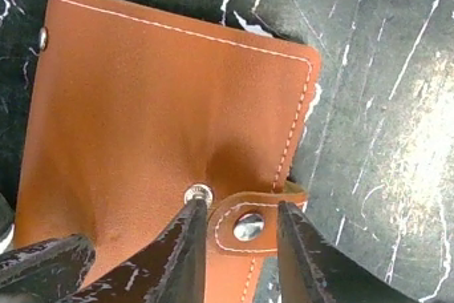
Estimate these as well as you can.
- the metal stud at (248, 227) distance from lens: 16 centimeters
